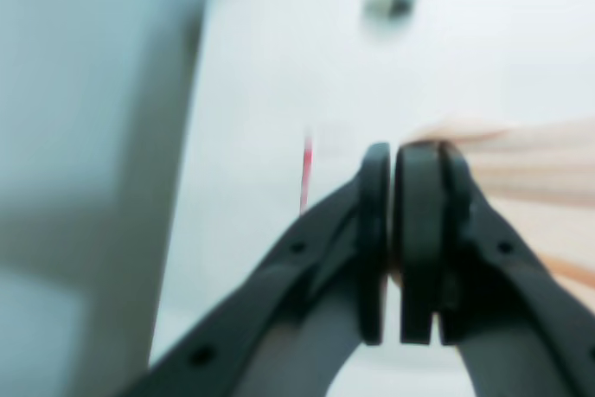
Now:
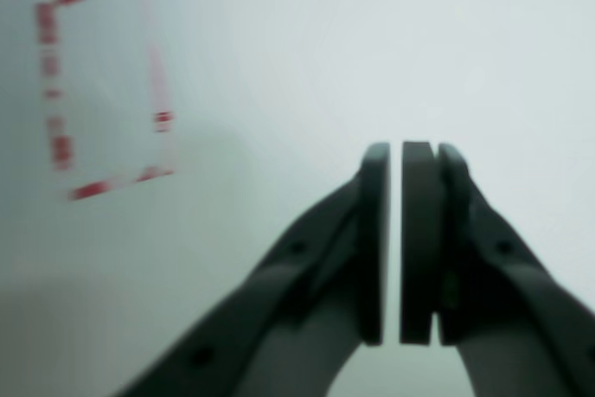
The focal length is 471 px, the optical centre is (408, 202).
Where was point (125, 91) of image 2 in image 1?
hidden
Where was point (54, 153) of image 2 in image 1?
hidden
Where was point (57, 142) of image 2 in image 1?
hidden
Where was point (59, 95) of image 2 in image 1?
hidden
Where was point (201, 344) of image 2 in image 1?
on the gripper
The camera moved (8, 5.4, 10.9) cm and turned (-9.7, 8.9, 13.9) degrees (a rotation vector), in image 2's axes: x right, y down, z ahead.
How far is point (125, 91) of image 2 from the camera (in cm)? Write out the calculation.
Same point in image 1: hidden, so can't triangulate
Depth by eye ≈ 32.3 cm
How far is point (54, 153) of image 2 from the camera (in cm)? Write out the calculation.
Same point in image 1: hidden, so can't triangulate
Depth by eye ≈ 32.3 cm
